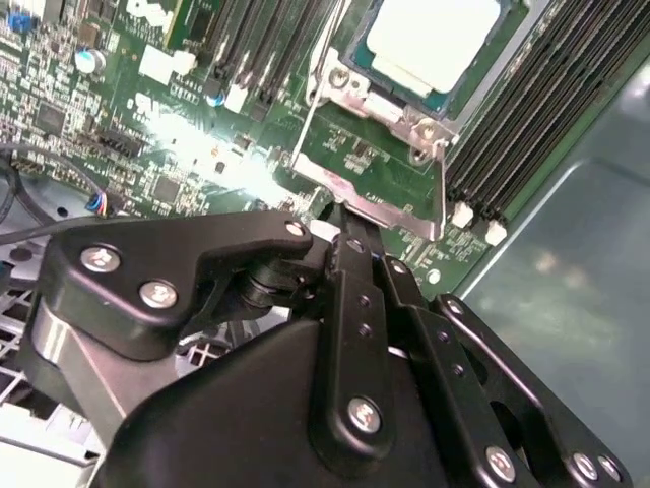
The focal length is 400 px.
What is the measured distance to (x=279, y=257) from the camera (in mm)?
106

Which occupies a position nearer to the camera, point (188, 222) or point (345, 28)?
point (188, 222)

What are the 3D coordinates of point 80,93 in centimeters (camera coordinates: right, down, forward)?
(-10.8, -6.6, 17.8)

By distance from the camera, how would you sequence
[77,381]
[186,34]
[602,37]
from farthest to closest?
[602,37] > [186,34] > [77,381]

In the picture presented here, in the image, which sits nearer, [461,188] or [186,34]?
[186,34]

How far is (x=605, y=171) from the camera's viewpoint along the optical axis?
17.0cm

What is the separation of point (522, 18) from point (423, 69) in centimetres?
4.6

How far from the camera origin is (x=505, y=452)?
69 millimetres

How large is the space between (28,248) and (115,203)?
0.075m

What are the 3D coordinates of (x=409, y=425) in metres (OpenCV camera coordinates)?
(0.016, 0.034, 0.074)

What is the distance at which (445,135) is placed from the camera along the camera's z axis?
18.5 cm

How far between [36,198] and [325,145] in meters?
0.158

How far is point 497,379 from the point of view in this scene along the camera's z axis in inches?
4.01

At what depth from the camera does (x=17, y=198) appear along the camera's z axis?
0.193 m

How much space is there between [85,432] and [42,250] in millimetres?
117

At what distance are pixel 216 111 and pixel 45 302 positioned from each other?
135mm

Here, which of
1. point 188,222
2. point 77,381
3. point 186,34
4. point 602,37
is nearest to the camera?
point 77,381

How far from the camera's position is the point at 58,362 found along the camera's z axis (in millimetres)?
69

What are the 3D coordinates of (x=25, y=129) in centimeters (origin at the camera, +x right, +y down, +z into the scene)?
(-13.8, -5.2, 18.5)

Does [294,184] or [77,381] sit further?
[294,184]

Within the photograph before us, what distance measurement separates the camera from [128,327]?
6.3 centimetres

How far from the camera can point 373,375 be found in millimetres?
71

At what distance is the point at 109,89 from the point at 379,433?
183 mm
